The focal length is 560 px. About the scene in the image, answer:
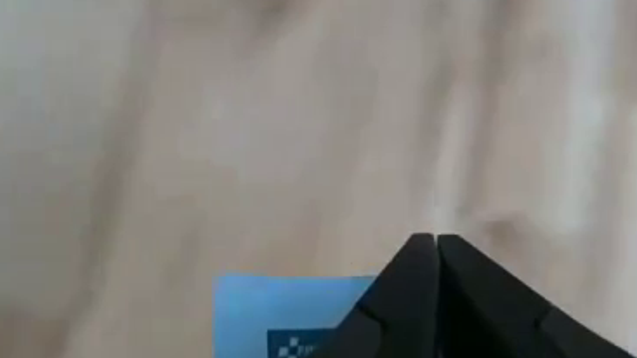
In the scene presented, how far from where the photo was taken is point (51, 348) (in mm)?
141

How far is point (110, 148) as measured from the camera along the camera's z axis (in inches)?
5.79

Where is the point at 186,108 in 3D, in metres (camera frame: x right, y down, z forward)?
(-0.034, -0.018, 0.151)

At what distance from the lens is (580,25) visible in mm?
175

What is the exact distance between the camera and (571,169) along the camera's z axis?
0.170m

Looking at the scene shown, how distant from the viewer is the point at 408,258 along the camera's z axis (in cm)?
9.2

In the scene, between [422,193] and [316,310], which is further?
[422,193]

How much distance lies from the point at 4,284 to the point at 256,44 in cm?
8.4

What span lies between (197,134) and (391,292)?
8.8 centimetres

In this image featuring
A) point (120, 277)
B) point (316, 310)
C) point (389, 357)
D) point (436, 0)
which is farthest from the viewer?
point (436, 0)

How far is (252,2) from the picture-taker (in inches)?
6.16

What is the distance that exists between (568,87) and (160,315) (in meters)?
0.137

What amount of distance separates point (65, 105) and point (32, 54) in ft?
0.048

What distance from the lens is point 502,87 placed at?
168 millimetres

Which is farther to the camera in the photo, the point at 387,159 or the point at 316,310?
the point at 387,159

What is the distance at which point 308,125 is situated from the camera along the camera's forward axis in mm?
156

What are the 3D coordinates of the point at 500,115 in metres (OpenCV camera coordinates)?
(0.056, -0.019, 0.167)

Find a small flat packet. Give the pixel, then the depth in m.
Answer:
[288,346], 0.099 m
